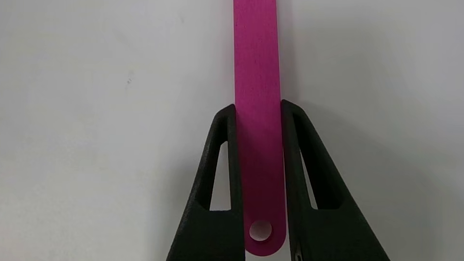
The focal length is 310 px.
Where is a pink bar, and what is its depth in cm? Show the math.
Position in the image: (256, 33)
Endpoints: (235, 103), (280, 101)
Size in pixels = √((280 − 235)² + (103 − 101)²) = 45 px
Real size ≈ 1.7 cm
Depth = focal length × real size ÷ size in pixels = 310 × 1.7 ÷ 45 = 11.7 cm
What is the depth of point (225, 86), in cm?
13.6
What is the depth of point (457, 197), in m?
0.122
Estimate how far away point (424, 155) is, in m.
0.125
